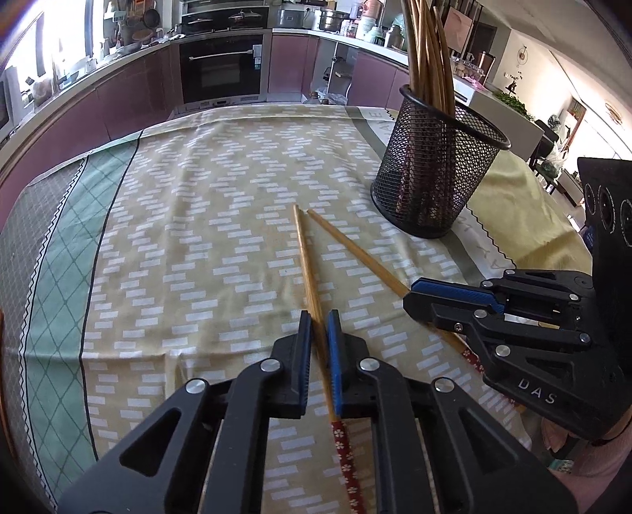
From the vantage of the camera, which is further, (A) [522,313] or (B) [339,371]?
(A) [522,313]

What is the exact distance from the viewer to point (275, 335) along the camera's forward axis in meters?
0.122

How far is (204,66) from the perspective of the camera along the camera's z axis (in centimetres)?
147.5

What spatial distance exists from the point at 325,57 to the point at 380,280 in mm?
1961

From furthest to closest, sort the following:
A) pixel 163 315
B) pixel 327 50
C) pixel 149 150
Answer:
pixel 327 50
pixel 149 150
pixel 163 315

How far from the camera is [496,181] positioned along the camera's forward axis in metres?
0.270

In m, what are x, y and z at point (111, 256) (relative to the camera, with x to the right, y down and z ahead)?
(-0.148, 0.000, 0.128)

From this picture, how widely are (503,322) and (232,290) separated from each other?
14.4 cm

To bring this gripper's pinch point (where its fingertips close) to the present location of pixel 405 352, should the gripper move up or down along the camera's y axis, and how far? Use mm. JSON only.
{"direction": "down", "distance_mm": 20}

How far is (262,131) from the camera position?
24.0 cm

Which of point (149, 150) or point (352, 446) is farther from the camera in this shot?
point (149, 150)

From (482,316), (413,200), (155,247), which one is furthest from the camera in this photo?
(413,200)

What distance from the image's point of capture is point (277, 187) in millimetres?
188

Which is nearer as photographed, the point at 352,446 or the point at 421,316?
the point at 352,446

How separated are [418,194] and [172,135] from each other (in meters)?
0.264

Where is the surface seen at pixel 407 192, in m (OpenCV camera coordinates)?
(0.064, -0.046, 0.162)

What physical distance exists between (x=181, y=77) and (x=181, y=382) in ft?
7.973

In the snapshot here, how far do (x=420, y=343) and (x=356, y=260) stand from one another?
6.7 centimetres

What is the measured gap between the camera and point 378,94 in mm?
932

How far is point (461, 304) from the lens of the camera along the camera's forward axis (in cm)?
11.1

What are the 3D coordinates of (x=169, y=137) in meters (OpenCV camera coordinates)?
(-0.169, -0.136, 0.216)

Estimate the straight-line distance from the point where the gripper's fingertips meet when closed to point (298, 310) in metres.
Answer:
0.011

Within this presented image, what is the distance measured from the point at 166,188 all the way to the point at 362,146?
20.4cm

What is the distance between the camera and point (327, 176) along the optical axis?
0.671 feet

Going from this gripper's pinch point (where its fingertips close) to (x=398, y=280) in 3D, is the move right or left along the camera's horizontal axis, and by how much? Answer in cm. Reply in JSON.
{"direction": "right", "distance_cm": 5.3}

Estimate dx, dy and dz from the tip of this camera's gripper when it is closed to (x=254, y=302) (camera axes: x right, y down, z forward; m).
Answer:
(-0.035, -0.009, 0.000)

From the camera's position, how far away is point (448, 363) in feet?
0.402
